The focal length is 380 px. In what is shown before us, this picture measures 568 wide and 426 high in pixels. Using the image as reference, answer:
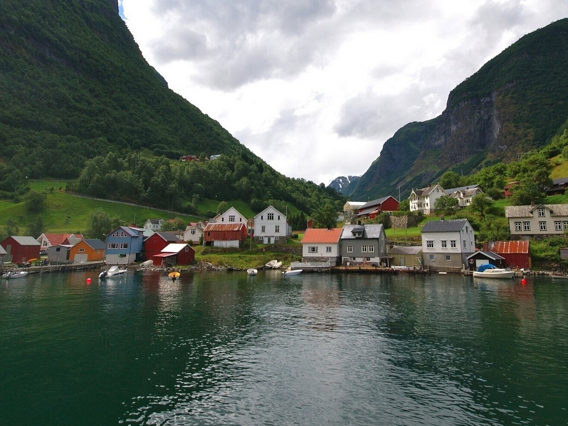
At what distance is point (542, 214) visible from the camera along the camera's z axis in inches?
2459

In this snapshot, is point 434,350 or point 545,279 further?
point 545,279

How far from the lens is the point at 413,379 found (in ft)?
55.2

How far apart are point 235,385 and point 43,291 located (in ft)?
138

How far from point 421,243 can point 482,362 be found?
177 ft

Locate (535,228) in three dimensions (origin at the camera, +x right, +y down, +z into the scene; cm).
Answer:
(4586, 290, 6308)

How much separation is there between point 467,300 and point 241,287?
2782cm

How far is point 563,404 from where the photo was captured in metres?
13.2

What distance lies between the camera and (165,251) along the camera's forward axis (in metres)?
80.3

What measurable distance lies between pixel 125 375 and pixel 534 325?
85.2 feet

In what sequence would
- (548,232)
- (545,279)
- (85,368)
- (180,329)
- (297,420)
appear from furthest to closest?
(548,232) → (545,279) → (180,329) → (85,368) → (297,420)

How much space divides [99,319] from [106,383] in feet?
50.5

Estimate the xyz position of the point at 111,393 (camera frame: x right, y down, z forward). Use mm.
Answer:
(-7131, 7597, 17105)

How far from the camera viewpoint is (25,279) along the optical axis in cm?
6676

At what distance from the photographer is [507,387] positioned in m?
15.1

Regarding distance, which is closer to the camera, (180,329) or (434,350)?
(434,350)

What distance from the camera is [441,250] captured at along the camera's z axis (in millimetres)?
61958

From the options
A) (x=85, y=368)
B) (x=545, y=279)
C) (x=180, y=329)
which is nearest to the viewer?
(x=85, y=368)

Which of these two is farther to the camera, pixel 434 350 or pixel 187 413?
pixel 434 350

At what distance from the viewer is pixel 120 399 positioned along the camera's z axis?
16.5 m

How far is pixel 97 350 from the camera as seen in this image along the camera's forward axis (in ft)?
76.3

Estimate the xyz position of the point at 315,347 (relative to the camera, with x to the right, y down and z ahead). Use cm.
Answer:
(200, 805, 2254)

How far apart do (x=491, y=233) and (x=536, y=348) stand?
169 ft
